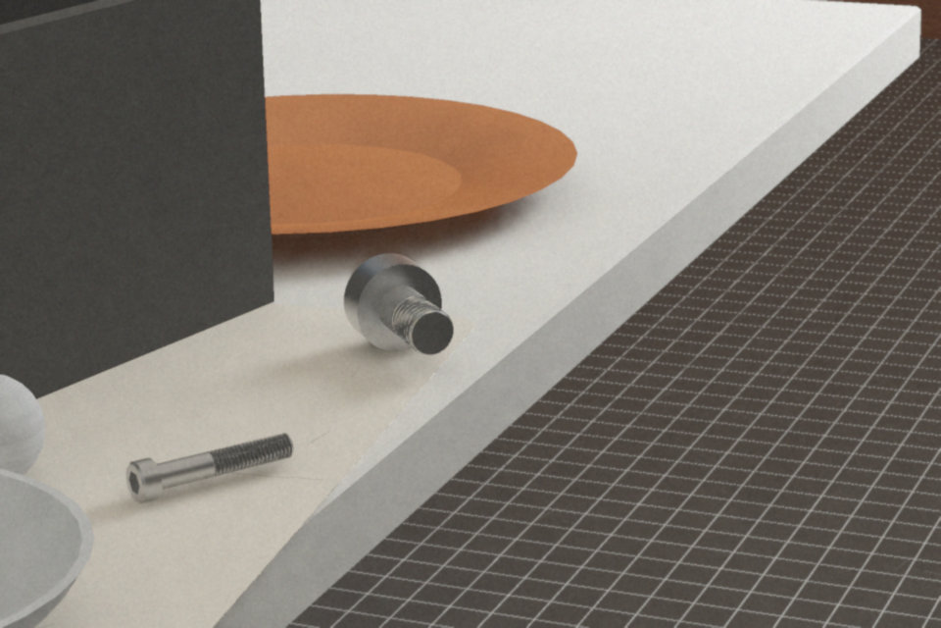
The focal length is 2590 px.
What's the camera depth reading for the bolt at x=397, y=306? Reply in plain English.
The distance from the camera to the bolt at x=397, y=306 is 33.6 in.
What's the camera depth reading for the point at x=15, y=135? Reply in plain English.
The distance from the camera to the point at x=15, y=135 is 31.8 in.
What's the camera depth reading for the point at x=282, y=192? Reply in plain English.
The distance from the camera to the point at x=282, y=192 is 41.5 in.
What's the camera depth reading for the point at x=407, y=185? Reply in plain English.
The distance from the camera to the point at x=407, y=185 is 41.7 in.
